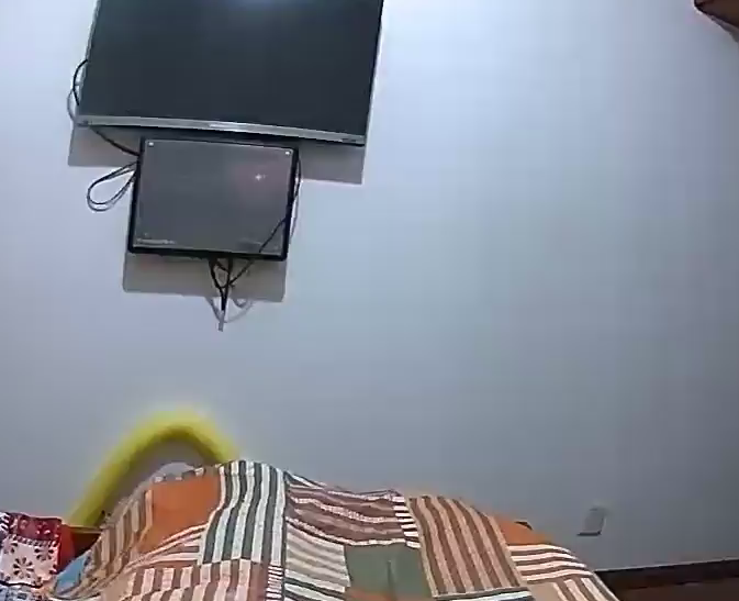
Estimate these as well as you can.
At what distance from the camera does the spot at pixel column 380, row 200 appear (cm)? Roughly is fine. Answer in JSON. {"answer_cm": 174}
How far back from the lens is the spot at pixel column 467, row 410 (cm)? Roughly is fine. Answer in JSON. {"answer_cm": 183}
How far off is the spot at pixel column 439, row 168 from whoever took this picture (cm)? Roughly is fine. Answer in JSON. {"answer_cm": 177}
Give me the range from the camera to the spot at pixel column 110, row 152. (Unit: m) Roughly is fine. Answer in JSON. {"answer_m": 1.58}
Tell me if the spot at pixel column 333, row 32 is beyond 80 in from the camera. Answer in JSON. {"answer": false}
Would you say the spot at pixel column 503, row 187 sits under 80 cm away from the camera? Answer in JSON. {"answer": false}
